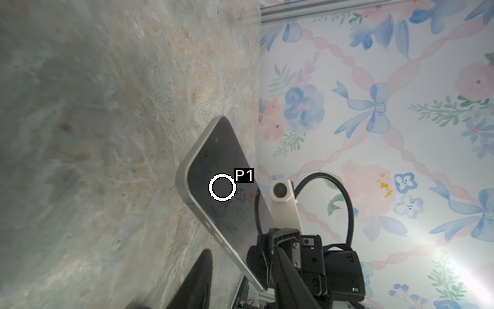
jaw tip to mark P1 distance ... 0.040 m
